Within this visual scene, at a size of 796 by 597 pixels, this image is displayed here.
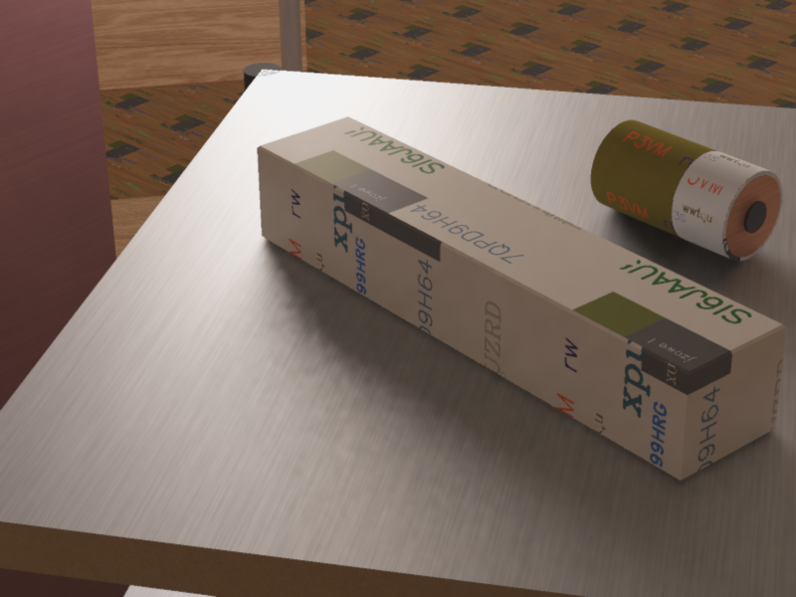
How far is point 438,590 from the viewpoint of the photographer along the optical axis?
1.534 feet

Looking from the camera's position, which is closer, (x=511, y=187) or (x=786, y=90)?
(x=511, y=187)

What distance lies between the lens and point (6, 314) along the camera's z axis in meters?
1.331

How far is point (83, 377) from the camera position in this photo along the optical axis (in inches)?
21.86

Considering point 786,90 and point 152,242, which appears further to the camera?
point 786,90

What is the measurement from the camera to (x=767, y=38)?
13.855ft

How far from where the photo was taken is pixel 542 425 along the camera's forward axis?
0.528 m

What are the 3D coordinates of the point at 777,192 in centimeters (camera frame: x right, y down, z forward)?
(13.2, -3.7, 61.6)

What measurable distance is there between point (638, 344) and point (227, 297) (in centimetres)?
16.2

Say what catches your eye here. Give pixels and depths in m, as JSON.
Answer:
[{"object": "battery", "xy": [687, 189], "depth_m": 0.611}]

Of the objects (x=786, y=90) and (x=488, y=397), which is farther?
(x=786, y=90)

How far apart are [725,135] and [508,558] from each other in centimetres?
29.3

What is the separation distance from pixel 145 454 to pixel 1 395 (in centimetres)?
86.7

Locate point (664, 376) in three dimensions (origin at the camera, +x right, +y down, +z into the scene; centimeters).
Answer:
(7.4, 2.2, 49.3)

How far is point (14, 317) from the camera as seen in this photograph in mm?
1337

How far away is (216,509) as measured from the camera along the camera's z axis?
49.3cm

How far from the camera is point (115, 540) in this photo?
1.587 ft

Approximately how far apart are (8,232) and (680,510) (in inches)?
35.43
